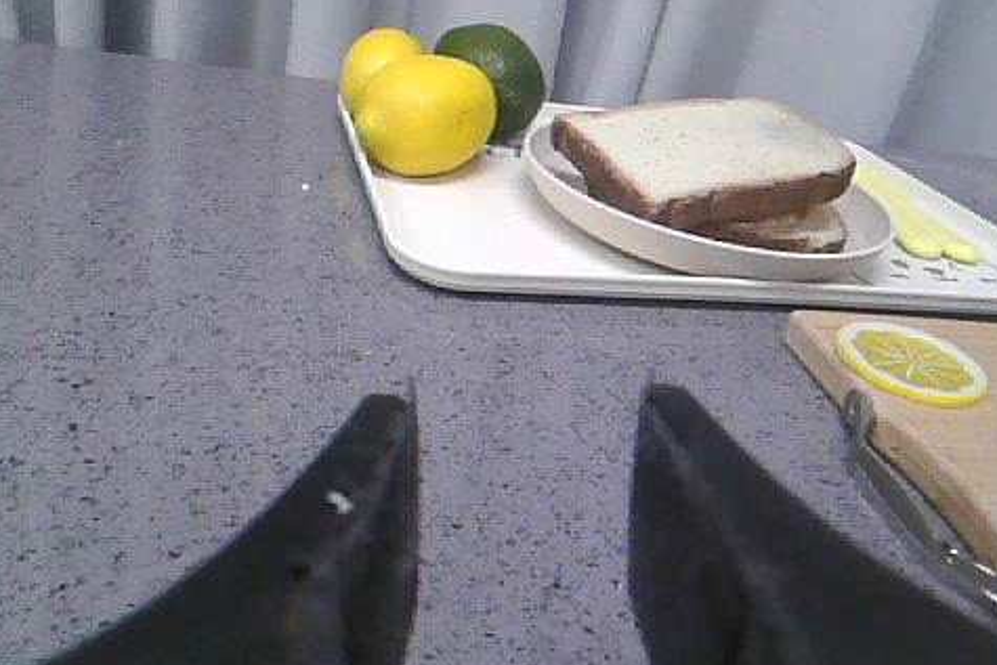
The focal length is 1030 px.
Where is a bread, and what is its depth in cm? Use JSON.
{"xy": [695, 162], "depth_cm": 51.6}
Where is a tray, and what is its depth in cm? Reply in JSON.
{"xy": [471, 229], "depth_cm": 50.1}
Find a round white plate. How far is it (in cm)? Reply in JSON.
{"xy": [676, 250], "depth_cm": 46.7}
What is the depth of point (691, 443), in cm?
10.1
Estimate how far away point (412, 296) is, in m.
0.42
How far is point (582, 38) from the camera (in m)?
0.75
